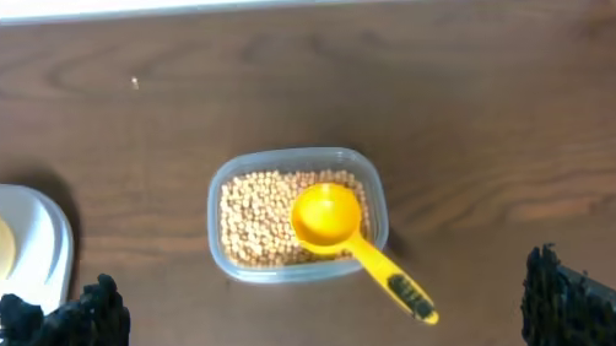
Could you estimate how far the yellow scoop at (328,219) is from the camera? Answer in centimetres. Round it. Looking through the camera, the yellow scoop at (328,219) is about 37 centimetres away.
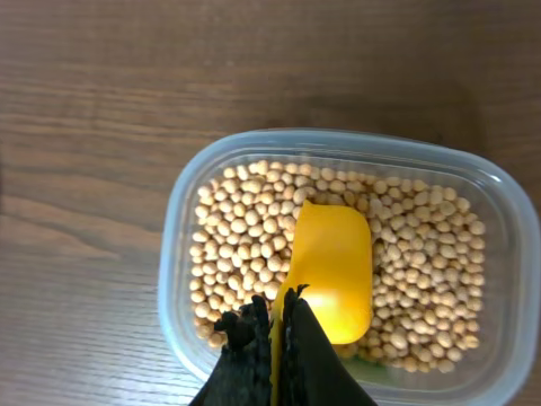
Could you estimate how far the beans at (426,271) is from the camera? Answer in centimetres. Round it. Looking through the camera, the beans at (426,271) is about 18 centimetres away.
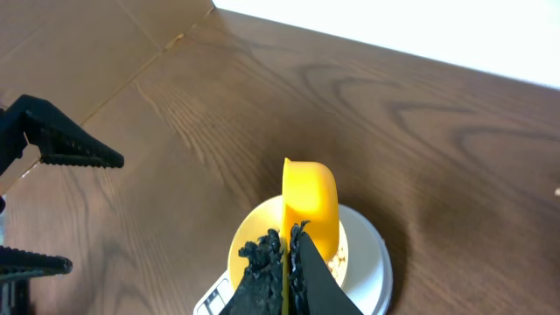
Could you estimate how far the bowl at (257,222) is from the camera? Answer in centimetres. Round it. Looking through the camera, the bowl at (257,222) is about 30 centimetres away.
